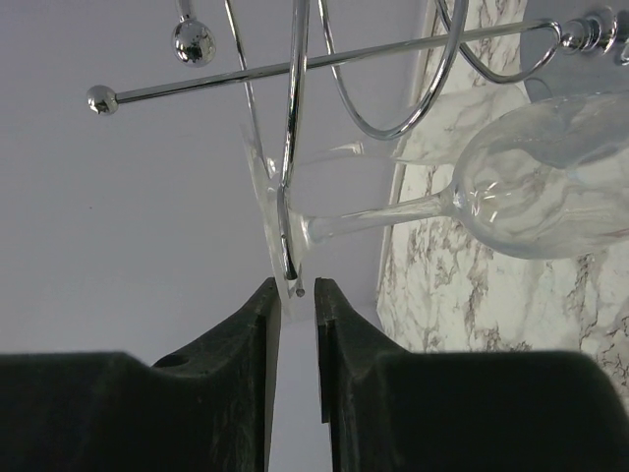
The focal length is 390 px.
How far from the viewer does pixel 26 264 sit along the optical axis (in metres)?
0.628

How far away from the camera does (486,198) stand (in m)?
0.157

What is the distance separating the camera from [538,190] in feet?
0.475

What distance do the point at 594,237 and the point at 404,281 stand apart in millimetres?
614

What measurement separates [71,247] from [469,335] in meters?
0.632

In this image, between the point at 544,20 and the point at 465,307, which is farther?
the point at 465,307

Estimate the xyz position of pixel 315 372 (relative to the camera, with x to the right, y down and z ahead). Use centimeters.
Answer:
(-0.1, 34.1, 98.2)

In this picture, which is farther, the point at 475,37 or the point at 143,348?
the point at 143,348

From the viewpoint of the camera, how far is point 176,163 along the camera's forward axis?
55.7cm

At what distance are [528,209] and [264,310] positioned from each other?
110 millimetres

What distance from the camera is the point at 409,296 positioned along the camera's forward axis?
746 mm

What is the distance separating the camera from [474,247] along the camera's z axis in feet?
1.547

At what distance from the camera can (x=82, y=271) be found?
0.680 meters

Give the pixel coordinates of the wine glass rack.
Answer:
(297,98)

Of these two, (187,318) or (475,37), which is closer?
(475,37)

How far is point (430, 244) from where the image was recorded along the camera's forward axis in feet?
1.950

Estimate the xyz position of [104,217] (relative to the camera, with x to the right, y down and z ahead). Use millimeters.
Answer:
(-330, -31, 599)
